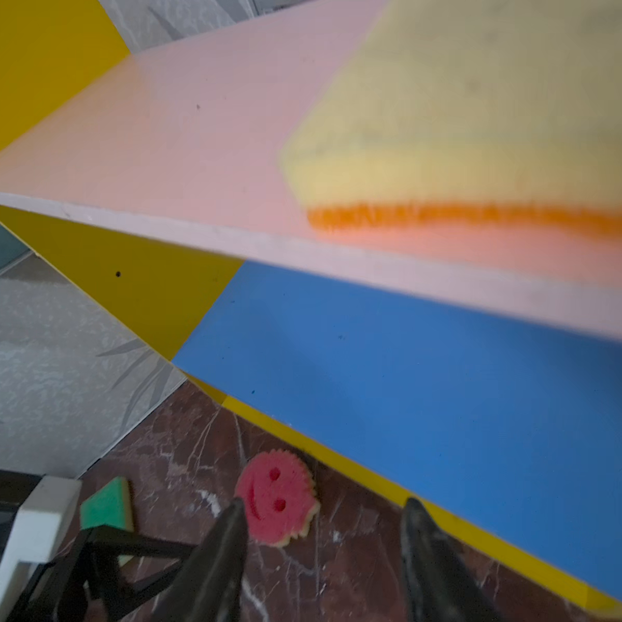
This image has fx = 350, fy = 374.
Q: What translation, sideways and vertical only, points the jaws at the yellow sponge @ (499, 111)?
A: Right by 0.033 meters and up by 0.090 meters.
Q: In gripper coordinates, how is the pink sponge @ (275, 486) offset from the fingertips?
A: Left by 0.052 meters, down by 0.292 meters and forward by 0.240 meters.
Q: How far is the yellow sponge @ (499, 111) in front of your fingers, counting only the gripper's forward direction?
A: Approximately 0.009 meters.
